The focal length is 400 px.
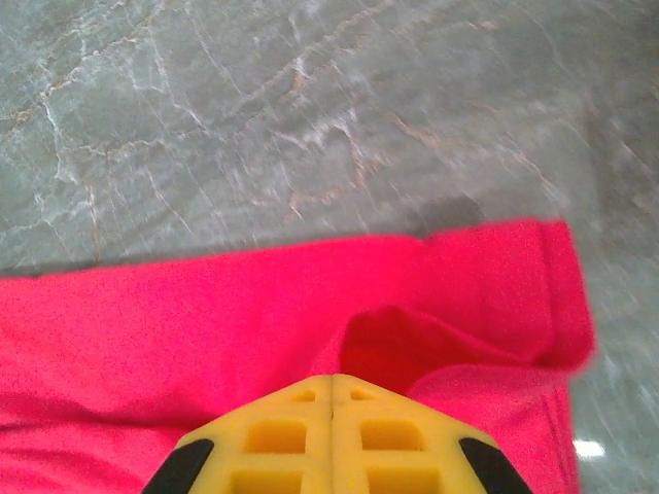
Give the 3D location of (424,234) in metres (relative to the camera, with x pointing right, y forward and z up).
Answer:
(0.036, 0.159, 0.004)

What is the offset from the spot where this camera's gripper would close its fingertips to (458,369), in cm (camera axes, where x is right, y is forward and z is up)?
(4.4, 4.8, -0.9)

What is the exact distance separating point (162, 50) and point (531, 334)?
0.654 feet

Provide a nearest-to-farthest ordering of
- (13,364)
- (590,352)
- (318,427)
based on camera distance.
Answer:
(318,427) < (590,352) < (13,364)

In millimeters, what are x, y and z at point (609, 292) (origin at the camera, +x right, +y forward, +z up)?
(99, 143, -18)

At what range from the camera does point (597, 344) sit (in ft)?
0.47

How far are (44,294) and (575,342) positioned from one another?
0.780 ft

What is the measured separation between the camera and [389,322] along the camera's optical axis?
15.7cm

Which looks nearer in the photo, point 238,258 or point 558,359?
point 558,359

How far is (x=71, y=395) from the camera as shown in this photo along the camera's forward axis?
7.51 inches

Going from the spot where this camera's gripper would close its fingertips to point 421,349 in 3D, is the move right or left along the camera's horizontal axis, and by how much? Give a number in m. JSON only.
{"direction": "right", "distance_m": 0.033}

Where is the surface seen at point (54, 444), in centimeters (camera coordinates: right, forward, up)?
(-13.1, 18.6, -9.4)

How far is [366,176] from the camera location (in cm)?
16.4

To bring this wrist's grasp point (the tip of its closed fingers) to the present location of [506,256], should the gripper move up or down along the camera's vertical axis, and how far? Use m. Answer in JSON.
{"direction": "up", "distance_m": 0.030}

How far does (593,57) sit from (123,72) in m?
0.20

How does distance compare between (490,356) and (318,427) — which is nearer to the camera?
(318,427)

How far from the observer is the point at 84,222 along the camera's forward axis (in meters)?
0.20

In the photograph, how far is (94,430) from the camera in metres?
0.18

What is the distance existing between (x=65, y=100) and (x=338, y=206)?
0.503 ft

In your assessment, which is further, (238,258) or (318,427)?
(238,258)

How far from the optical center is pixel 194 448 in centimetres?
6.1

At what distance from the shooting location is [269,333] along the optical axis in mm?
171

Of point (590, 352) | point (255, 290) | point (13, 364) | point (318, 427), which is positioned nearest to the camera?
point (318, 427)

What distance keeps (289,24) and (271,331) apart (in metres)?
0.13

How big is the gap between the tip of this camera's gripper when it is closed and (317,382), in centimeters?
1.1

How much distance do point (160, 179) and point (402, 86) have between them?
0.12m

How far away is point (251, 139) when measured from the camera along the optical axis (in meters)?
0.18
